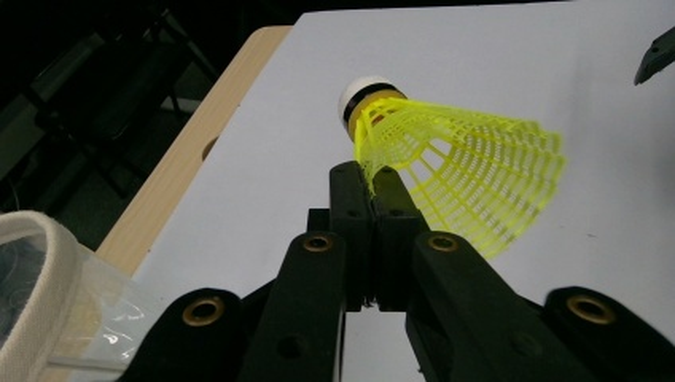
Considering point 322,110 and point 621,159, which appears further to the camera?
point 322,110

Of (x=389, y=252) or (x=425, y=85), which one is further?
(x=425, y=85)

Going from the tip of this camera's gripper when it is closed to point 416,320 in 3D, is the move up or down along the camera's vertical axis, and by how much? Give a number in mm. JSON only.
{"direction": "down", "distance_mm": 27}

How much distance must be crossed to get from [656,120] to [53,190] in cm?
199.7

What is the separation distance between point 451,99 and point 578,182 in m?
0.141

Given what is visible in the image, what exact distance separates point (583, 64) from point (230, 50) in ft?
4.464

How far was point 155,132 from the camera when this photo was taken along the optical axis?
1.526m

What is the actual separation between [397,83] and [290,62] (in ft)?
0.520

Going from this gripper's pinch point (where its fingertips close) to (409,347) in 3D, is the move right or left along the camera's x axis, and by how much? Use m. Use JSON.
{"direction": "right", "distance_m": 0.042}

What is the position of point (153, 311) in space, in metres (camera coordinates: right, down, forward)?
(-0.167, 0.109, 0.312)

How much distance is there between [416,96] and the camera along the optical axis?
36.9 centimetres

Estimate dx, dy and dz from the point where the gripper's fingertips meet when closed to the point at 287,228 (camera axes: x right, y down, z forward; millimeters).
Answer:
(-57, 33, 215)

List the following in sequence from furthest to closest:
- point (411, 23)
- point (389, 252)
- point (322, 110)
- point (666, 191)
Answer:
point (411, 23), point (322, 110), point (666, 191), point (389, 252)

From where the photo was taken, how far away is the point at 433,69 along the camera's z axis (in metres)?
0.384

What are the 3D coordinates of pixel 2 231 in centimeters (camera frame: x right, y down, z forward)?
(-11.5, 1.4, 11.8)

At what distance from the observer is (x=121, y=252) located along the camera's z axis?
397mm

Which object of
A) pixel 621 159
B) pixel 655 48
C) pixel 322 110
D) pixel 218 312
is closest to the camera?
pixel 218 312

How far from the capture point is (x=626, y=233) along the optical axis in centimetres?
24.5

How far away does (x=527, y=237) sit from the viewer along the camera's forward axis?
0.262 m

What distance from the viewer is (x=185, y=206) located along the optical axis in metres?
0.378

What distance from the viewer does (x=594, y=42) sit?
341 millimetres

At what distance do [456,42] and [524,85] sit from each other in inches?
3.96

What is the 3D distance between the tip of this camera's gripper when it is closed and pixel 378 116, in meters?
0.026

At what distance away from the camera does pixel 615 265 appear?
237 mm

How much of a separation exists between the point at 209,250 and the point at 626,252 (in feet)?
1.123

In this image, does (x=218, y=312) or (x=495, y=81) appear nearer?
(x=218, y=312)

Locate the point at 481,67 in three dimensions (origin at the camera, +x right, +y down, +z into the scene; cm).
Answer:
(15.3, -13.1, 36.5)
